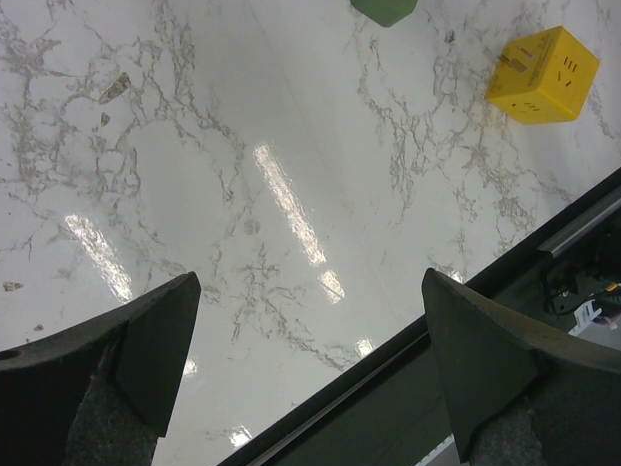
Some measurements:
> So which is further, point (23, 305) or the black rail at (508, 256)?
the black rail at (508, 256)
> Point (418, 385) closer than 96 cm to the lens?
yes
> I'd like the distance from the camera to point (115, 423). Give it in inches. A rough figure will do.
3 in
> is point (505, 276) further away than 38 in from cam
no
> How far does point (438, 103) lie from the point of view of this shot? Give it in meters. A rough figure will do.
0.36 m
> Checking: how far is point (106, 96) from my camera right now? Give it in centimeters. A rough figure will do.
26 cm
